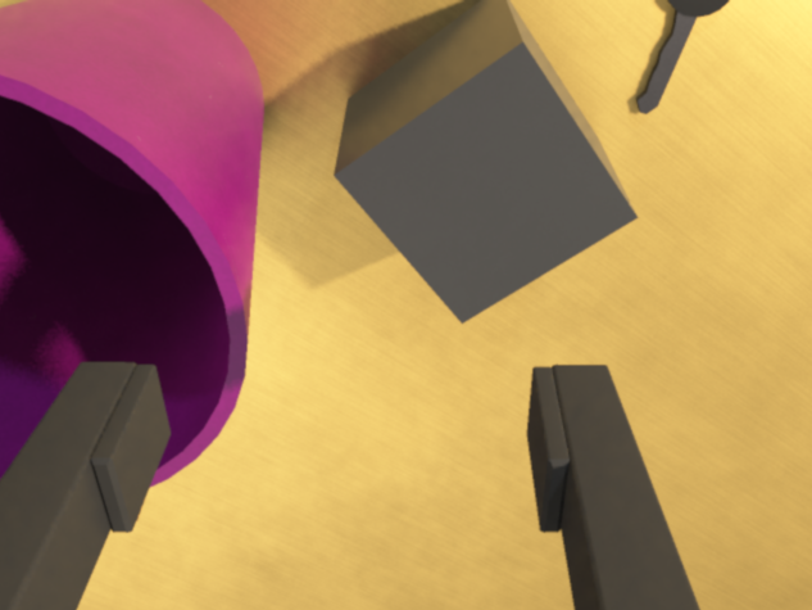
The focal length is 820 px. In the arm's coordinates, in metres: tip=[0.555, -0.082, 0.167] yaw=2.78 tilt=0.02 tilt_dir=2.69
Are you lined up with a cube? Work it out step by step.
Cube: at (479, 162)
Going straight down, the gripper lands at: (382, 46)
Error right in the image ≈ 0.024 m
Error up in the image ≈ -0.011 m
Image right, in the arm's axes = (cos(yaw), sin(yaw)) = (cos(2.78), sin(2.78)) = (-0.935, 0.354)
Image up, in the arm's axes = (-sin(yaw), cos(yaw)) = (-0.354, -0.935)
Move = error right × image right + error up × image up = 0.024 × (-0.935, 0.354) + (-0.011) × (-0.354, -0.935) = (-0.019, 0.019) m
Target = tip + move = (0.555, -0.082) + (-0.019, 0.019) = (0.536, -0.063) m
Length of the move = √((-0.019)² + 0.019²) = 0.027 m
Lined up (within 0.02 m)? 0.027 ≥ 0.02, so no
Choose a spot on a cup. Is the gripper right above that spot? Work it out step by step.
Cup: at (73, 222)
Going straight down, the gripper lands at: (382, 46)
Error right in the image ≈ -0.083 m
Error up in the image ≈ -0.039 m
Image right, in the arm's axes = (cos(yaw), sin(yaw)) = (cos(2.78), sin(2.78)) = (-0.935, 0.354)
Image up, in the arm's axes = (-sin(yaw), cos(yaw)) = (-0.354, -0.935)
Move = error right × image right + error up × image up = -0.083 × (-0.935, 0.354) + (-0.039) × (-0.354, -0.935) = (0.091, 0.007) m
Target = tip + move = (0.555, -0.082) + (0.091, 0.007) = (0.646, -0.075) m
Length of the move = √(0.091² + 0.007²) = 0.091 m
Lined up (within 0.02 m)? 0.091 ≥ 0.02, so no
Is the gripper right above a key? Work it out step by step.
Key: at (674, 48)
Going straight down, the gripper lands at: (382, 46)
Error right in the image ≈ 0.079 m
Error up in the image ≈ 0.001 m
Image right, in the arm's axes = (cos(yaw), sin(yaw)) = (cos(2.78), sin(2.78)) = (-0.935, 0.354)
Image up, in the arm's axes = (-sin(yaw), cos(yaw)) = (-0.354, -0.935)
Move = error right × image right + error up × image up = 0.079 × (-0.935, 0.354) + 0.001 × (-0.354, -0.935) = (-0.074, 0.027) m
Target = tip + move = (0.555, -0.082) + (-0.074, 0.027) = (0.481, -0.055) m
Length of the move = √((-0.074)² + 0.027²) = 0.079 m
Lined up (within 0.02 m)? 0.079 ≥ 0.02, so no
